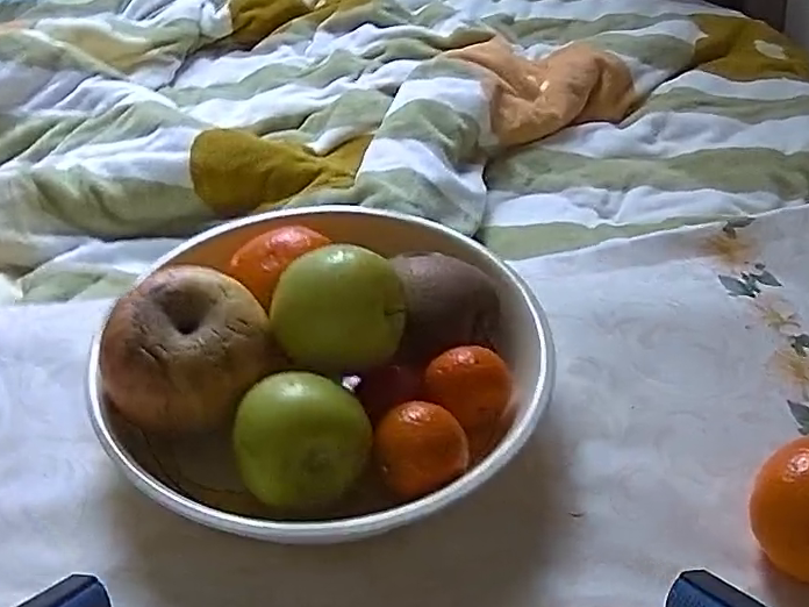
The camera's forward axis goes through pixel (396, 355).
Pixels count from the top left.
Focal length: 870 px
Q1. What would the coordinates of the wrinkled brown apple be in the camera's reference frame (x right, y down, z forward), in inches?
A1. (-2.9, -0.5, 12.4)

